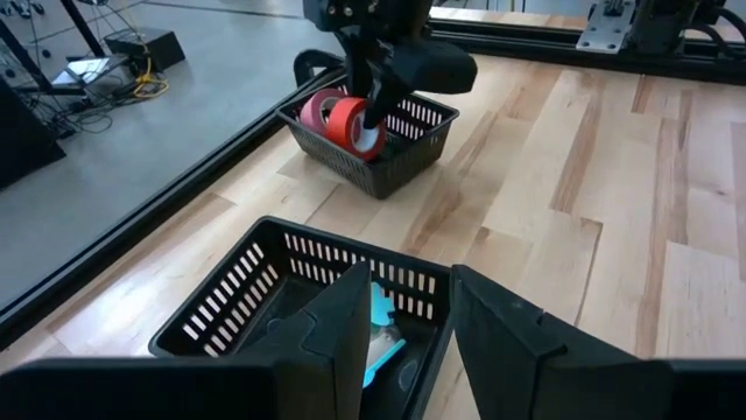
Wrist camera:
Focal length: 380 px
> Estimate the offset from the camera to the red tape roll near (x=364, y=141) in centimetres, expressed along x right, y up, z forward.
(-1.2, 6.8, 36.1)
